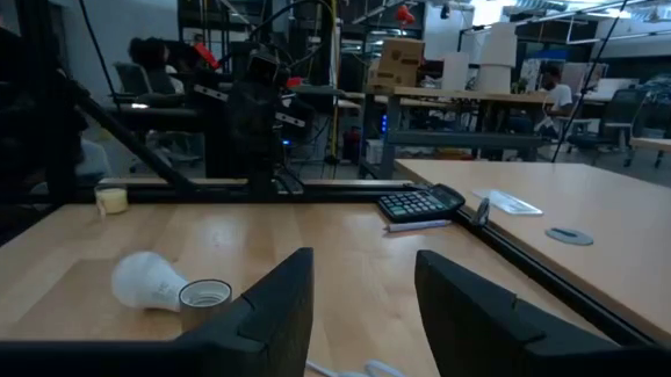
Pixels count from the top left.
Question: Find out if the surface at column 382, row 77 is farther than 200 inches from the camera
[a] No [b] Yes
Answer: [a] No

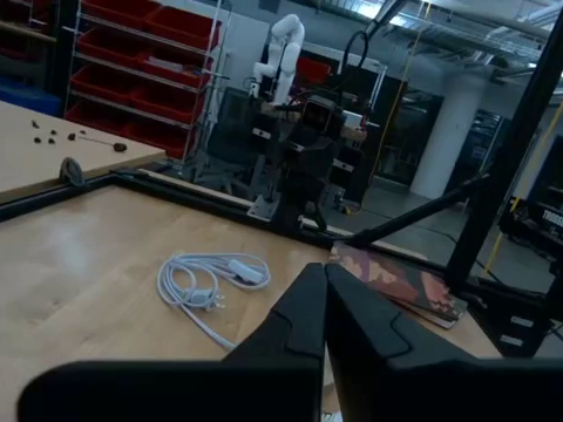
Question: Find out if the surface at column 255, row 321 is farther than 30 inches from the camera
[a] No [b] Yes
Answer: [a] No

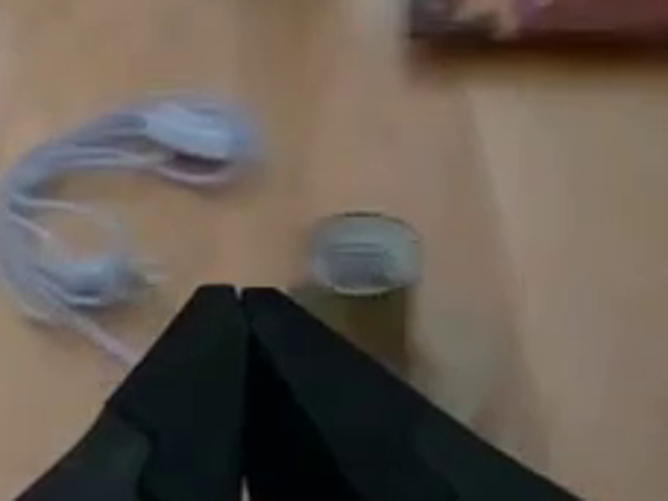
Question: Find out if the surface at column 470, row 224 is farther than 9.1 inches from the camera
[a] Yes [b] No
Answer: [a] Yes

